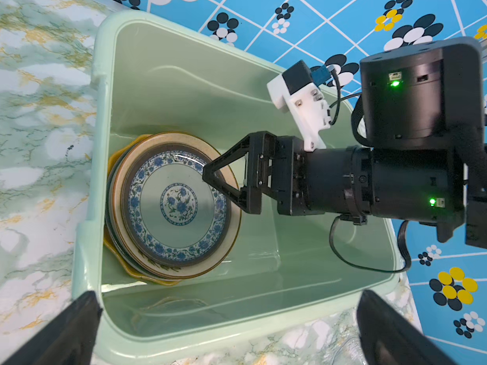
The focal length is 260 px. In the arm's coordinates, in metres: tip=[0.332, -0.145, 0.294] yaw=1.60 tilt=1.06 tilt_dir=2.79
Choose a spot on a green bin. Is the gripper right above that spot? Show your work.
Green bin: pixel (95, 219)
Spot straight below the gripper: (87, 303)
Offset right in the image ≈ -0.036 m, after correcting for the viewing angle (in raw pixels, the point is right of the landing spot)
Offset up in the image ≈ 0.044 m
Image right, in the arm's axes = (cos(yaw), sin(yaw)) = (cos(1.60), sin(1.60)) = (-0.029, 1.000)
Image up, in the arm's axes = (-sin(yaw), cos(yaw)) = (-1.000, -0.029)
Move = offset right × image right + offset up × image up = -0.036 × (-0.029, 1.000) + 0.044 × (-1.000, -0.029) = (-0.043, -0.037) m
Goal = tip + move = (0.332, -0.145) + (-0.043, -0.037) = (0.289, -0.182) m
Length of the move = √((-0.043)² + (-0.037)²) = 0.057 m
Lined up (within 0.02 m)? 0.057 ≥ 0.02, so no
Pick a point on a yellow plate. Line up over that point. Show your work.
Yellow plate: pixel (127, 268)
Spot straight below the gripper: (87, 303)
Offset right in the image ≈ 0.031 m
Offset up in the image ≈ 0.033 m
Image right, in the arm's axes = (cos(yaw), sin(yaw)) = (cos(1.60), sin(1.60)) = (-0.029, 1.000)
Image up, in the arm's axes = (-sin(yaw), cos(yaw)) = (-1.000, -0.029)
Move = offset right × image right + offset up × image up = 0.031 × (-0.029, 1.000) + 0.033 × (-1.000, -0.029) = (-0.034, 0.030) m
Goal = tip + move = (0.332, -0.145) + (-0.034, 0.030) = (0.298, -0.115) m
Length of the move = √((-0.034)² + 0.030²) = 0.045 m
Already lined up (within 0.02 m)? 0.045 ≥ 0.02, so no
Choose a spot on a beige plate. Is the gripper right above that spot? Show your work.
Beige plate: pixel (121, 182)
Spot straight below the gripper: (87, 303)
Offset right in the image ≈ 0.000 m
Offset up in the image ≈ 0.118 m
Image right, in the arm's axes = (cos(yaw), sin(yaw)) = (cos(1.60), sin(1.60)) = (-0.029, 1.000)
Image up, in the arm's axes = (-sin(yaw), cos(yaw)) = (-1.000, -0.029)
Move = offset right × image right + offset up × image up = 0.000 × (-0.029, 1.000) + 0.118 × (-1.000, -0.029) = (-0.118, -0.003) m
Goal = tip + move = (0.332, -0.145) + (-0.118, -0.003) = (0.214, -0.148) m
Length of the move = √((-0.118)² + (-0.003)²) = 0.118 m
Lined up (within 0.02 m)? 0.118 ≥ 0.02, so no
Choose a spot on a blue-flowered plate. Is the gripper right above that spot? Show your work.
Blue-flowered plate: pixel (176, 205)
Spot straight below the gripper: (87, 303)
Offset right in the image ≈ 0.079 m
Offset up in the image ≈ 0.108 m
Image right, in the arm's axes = (cos(yaw), sin(yaw)) = (cos(1.60), sin(1.60)) = (-0.029, 1.000)
Image up, in the arm's axes = (-sin(yaw), cos(yaw)) = (-1.000, -0.029)
Move = offset right × image right + offset up × image up = 0.079 × (-0.029, 1.000) + 0.108 × (-1.000, -0.029) = (-0.110, 0.076) m
Goal = tip + move = (0.332, -0.145) + (-0.110, 0.076) = (0.222, -0.069) m
Length of the move = √((-0.110)² + 0.076²) = 0.134 m
Lined up (within 0.02 m)? 0.134 ≥ 0.02, so no
